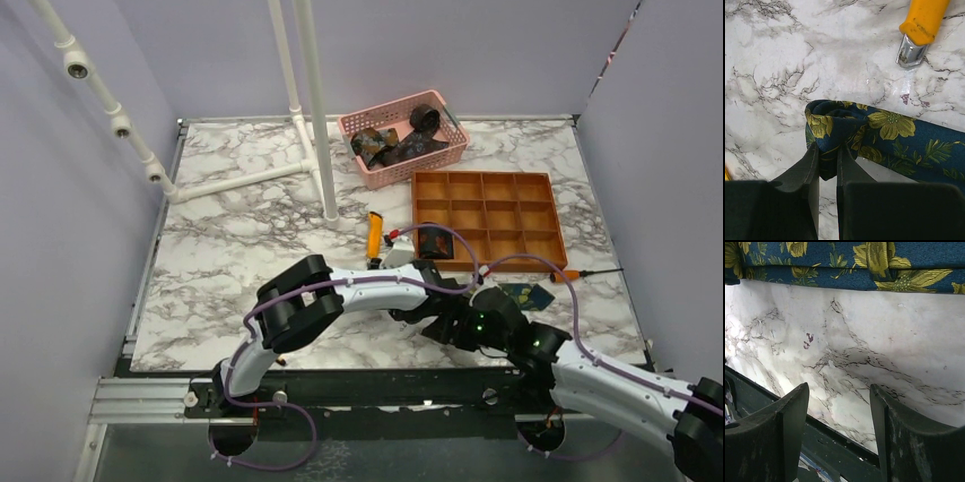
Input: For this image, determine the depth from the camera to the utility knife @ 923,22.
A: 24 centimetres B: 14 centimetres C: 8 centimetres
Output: B
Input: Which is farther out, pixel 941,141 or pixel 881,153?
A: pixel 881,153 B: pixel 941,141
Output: A
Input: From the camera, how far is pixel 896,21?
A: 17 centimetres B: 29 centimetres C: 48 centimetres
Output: A
